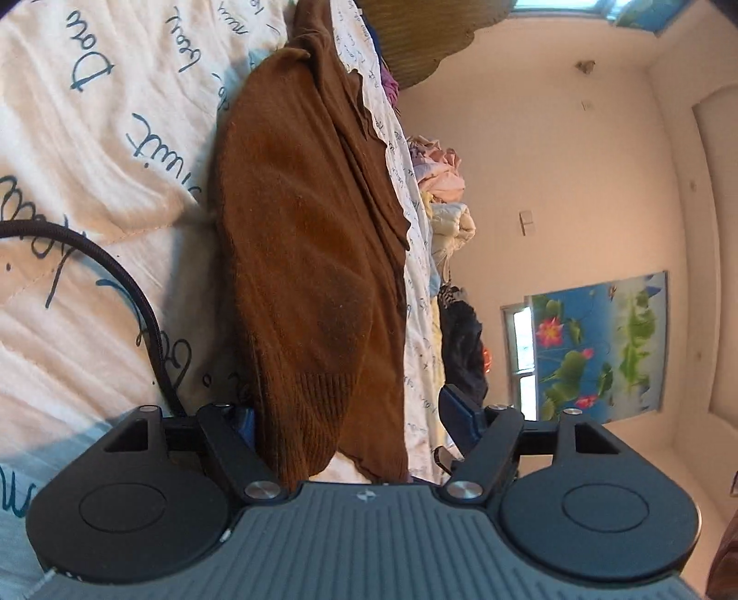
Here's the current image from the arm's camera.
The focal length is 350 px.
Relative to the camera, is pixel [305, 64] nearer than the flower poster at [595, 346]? yes
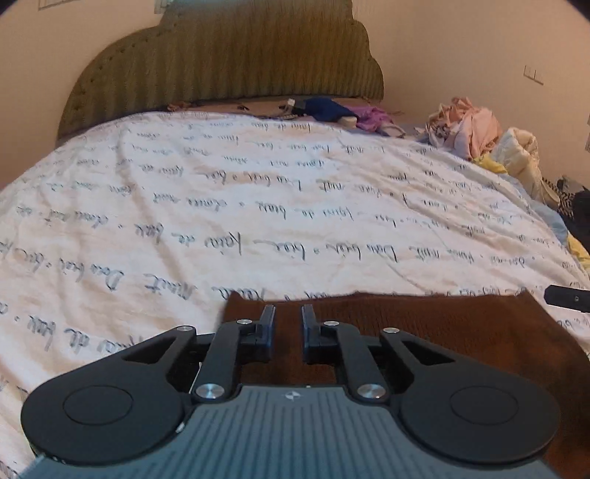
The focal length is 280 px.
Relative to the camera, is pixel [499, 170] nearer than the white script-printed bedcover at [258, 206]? no
